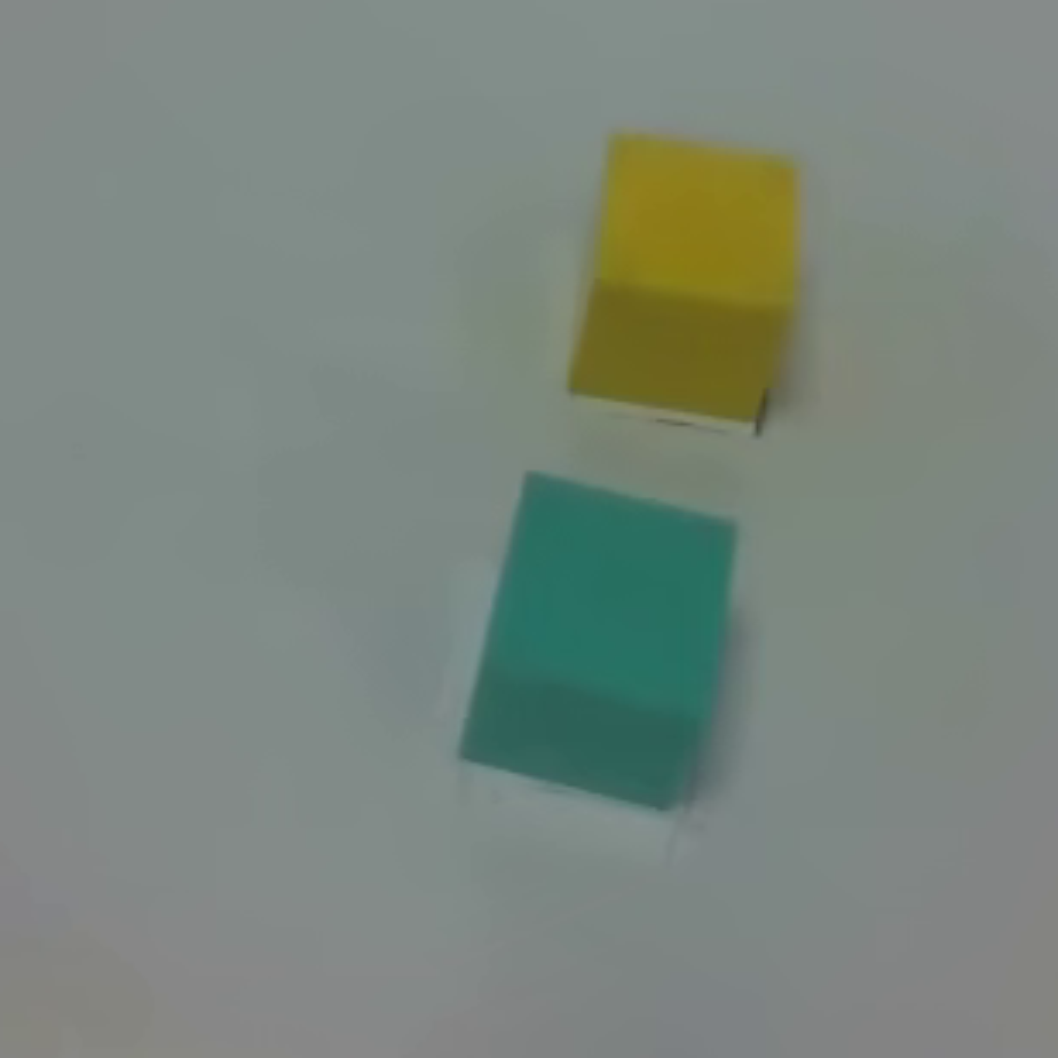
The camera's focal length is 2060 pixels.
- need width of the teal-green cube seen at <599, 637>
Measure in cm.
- 4.1cm
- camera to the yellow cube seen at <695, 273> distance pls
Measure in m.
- 0.408m
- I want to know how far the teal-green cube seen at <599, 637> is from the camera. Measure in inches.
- 14.1in
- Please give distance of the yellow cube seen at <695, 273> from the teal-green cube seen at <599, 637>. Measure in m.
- 0.085m
